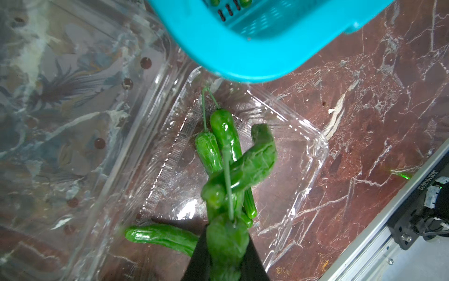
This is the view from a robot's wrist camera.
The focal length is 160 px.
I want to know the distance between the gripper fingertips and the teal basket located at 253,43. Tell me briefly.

The separation between the fingertips and the teal basket located at 253,43 measures 9.2 centimeters.

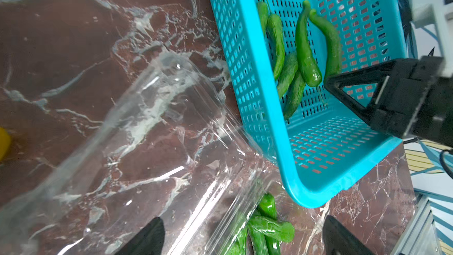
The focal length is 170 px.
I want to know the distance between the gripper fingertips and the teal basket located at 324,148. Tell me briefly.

The separation between the fingertips and the teal basket located at 324,148 measures 14.6 centimeters.

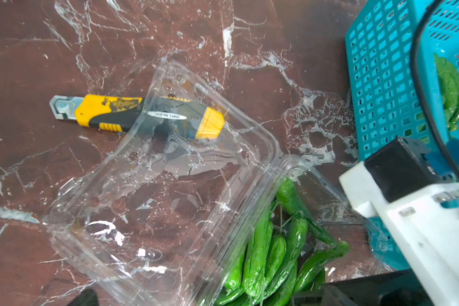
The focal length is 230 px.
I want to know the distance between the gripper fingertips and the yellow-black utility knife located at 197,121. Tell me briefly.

The separation between the fingertips and the yellow-black utility knife located at 197,121 measures 15.5 centimeters.

